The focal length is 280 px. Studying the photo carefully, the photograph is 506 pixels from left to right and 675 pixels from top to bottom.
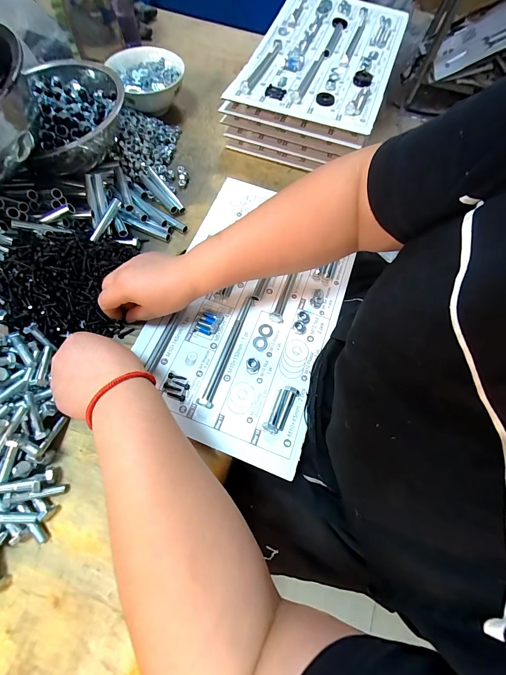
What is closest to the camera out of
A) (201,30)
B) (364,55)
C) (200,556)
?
(200,556)

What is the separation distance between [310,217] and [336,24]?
553 mm

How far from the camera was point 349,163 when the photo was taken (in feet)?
0.899

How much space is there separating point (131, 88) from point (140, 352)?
0.473 meters

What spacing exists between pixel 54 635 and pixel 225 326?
1.132 ft

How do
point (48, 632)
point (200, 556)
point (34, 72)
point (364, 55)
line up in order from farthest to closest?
point (364, 55), point (34, 72), point (48, 632), point (200, 556)

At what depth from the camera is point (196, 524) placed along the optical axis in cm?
19.3

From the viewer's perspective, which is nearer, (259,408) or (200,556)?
(200,556)

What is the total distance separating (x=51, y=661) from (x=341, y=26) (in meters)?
0.998

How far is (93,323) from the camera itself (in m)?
0.363

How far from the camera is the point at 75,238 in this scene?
37.4 cm

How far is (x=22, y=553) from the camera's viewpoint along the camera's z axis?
291 mm

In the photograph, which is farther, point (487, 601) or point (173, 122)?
point (173, 122)

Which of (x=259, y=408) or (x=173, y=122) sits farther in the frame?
(x=173, y=122)

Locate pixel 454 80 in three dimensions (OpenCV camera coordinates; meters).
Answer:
(1.106, -1.414, 1.533)

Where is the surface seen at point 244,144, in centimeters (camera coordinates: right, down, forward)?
(-1.6, -35.0, 50.2)

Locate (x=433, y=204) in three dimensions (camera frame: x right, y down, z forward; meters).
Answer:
(0.136, -0.101, 0.214)

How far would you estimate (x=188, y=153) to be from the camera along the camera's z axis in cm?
50.4

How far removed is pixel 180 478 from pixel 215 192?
43.9cm

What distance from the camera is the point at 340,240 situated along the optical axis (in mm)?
306

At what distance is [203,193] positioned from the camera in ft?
1.555

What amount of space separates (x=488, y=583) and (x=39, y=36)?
889mm

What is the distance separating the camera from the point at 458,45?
1.457 m
